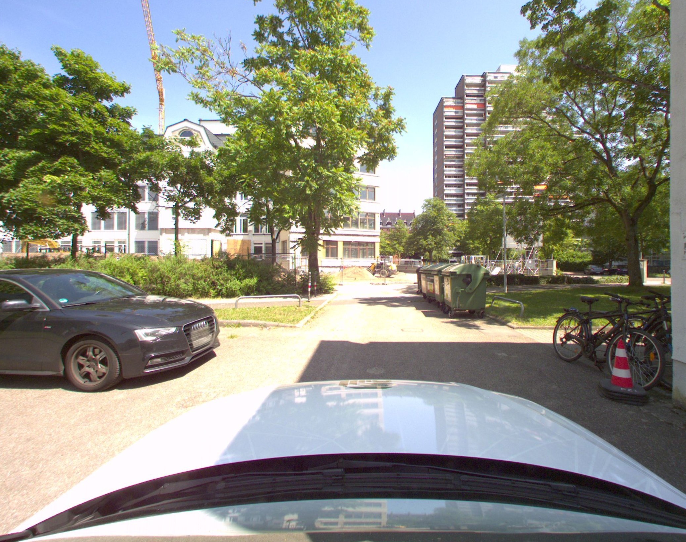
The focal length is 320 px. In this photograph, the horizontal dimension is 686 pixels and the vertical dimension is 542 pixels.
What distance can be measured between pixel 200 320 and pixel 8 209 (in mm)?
15286

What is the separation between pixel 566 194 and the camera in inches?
601

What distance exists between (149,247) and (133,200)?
1581 inches

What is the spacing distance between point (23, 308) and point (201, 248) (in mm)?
43375

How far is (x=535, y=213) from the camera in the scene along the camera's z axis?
56.2 feet

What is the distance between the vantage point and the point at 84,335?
4.17 m

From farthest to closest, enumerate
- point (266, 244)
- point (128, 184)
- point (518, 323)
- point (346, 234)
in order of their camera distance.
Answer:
point (266, 244)
point (346, 234)
point (128, 184)
point (518, 323)

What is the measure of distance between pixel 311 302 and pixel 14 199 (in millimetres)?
11031

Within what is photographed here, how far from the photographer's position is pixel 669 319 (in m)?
3.17

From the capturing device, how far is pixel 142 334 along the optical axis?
382 centimetres

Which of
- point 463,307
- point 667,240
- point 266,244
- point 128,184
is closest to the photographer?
point 667,240

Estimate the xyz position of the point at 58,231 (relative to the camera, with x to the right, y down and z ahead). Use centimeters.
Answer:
(-1038, -145, 1234)

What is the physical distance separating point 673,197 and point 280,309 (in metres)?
8.50

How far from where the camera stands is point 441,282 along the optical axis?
9.90 m

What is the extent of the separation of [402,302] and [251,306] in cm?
554

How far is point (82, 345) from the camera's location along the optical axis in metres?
3.91

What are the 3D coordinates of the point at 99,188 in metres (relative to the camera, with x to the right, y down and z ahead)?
(-9.63, -3.26, 13.22)

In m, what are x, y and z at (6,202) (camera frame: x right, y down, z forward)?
(-13.20, -2.67, 13.36)

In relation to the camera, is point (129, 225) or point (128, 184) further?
point (129, 225)

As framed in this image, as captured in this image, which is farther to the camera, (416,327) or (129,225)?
(129,225)

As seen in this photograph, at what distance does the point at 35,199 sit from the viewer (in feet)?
39.3

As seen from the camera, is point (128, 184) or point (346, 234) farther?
point (346, 234)

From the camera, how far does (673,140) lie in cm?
305
